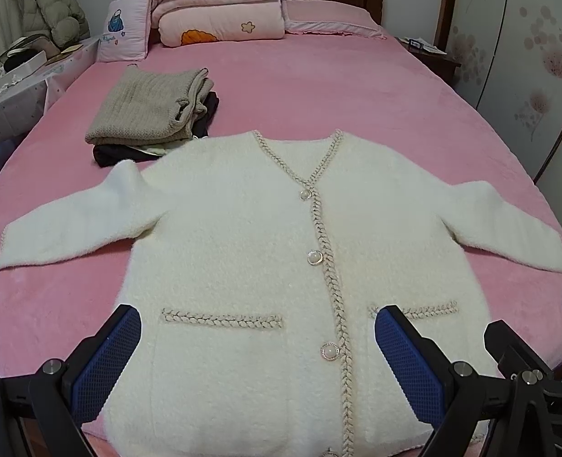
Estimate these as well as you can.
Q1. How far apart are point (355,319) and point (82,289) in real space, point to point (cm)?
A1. Straight line: 41.0 centimetres.

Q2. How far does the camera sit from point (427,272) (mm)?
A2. Estimated at 389 millimetres.

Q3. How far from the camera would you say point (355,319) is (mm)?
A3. Close to 340 millimetres.

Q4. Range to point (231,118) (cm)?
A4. I'd say 67.7 centimetres.

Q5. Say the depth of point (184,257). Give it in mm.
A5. Estimated at 391 millimetres.

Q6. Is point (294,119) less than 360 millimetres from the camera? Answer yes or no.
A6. No

